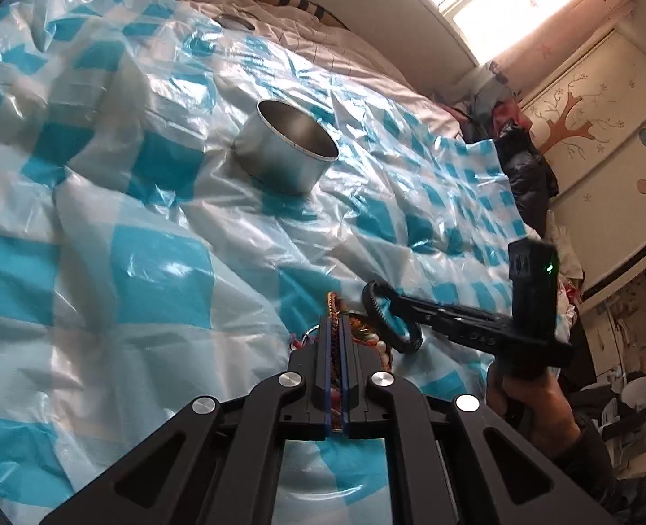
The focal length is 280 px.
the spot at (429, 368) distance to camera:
0.227 meters.
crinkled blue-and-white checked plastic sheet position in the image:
(152, 255)
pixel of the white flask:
No white flask in this image.
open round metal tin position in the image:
(287, 151)
